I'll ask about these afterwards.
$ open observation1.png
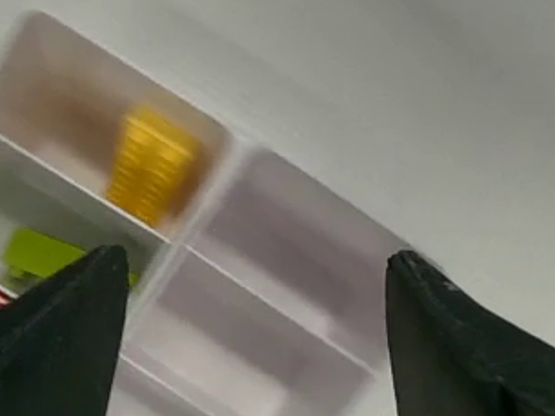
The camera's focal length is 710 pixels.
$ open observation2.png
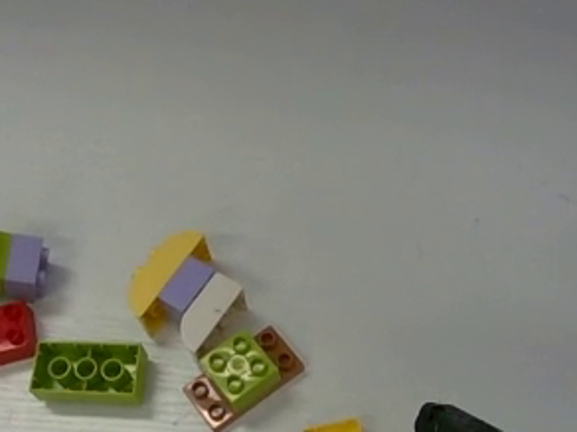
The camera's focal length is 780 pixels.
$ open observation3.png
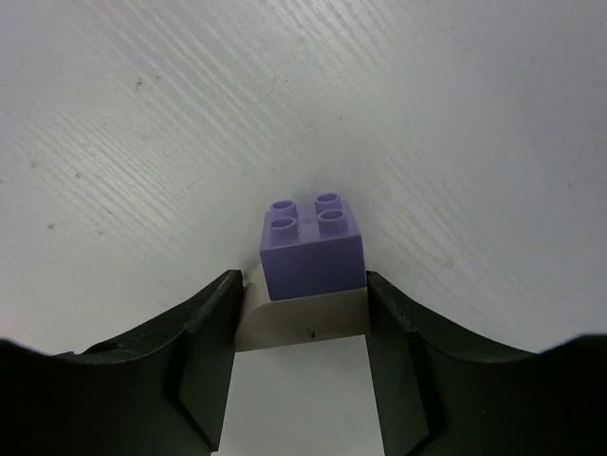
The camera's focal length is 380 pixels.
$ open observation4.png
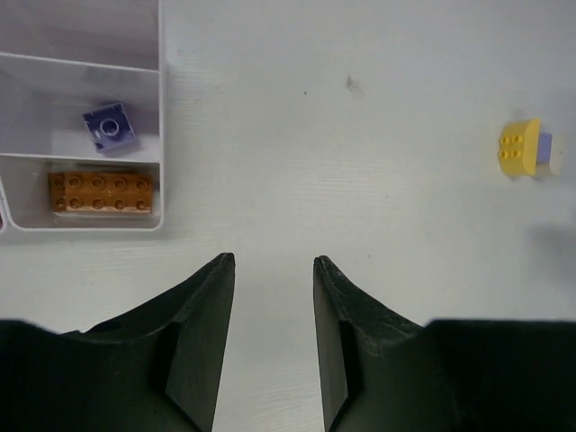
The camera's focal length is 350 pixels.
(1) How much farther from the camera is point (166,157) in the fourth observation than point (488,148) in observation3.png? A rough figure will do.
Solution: 17 centimeters.
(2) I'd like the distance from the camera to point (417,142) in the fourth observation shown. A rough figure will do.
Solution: About 38 centimeters.
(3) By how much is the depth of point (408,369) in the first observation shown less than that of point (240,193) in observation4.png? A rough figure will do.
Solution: 21 centimeters.
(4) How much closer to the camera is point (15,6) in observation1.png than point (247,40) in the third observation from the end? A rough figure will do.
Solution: 18 centimeters.
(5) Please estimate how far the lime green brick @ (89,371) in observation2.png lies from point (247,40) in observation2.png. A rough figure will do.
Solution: About 27 centimeters.
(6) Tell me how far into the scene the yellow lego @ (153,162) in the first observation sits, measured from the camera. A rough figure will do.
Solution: About 31 centimeters.
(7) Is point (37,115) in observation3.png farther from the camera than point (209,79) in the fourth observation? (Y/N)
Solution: N.
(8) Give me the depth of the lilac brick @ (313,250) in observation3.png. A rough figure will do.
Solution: About 11 centimeters.
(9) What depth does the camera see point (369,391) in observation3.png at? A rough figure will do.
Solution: About 17 centimeters.
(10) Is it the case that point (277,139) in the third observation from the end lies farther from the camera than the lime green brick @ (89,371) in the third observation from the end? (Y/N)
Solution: Y.
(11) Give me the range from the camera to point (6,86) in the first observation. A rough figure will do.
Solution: About 29 centimeters.
